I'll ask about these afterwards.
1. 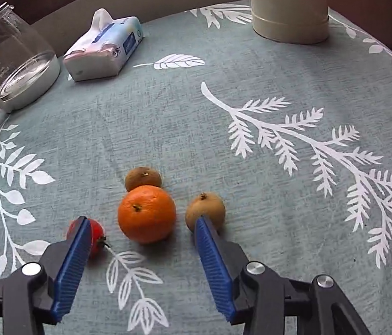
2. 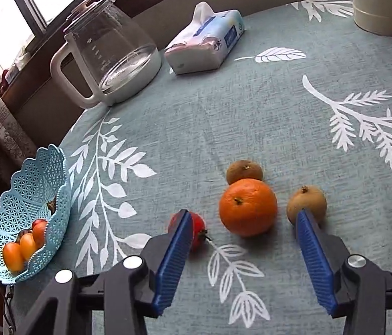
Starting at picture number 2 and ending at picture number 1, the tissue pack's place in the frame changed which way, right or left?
left

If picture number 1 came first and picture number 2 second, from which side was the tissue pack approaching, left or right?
left

